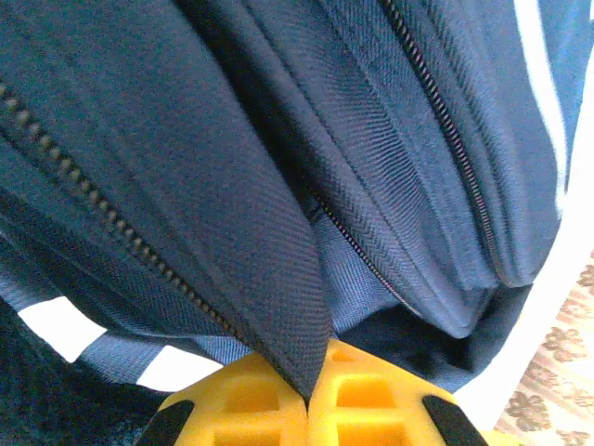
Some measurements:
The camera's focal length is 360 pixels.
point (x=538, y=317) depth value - 59.0 cm
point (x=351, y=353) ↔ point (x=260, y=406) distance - 2.2 cm
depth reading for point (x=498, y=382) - 56.9 cm
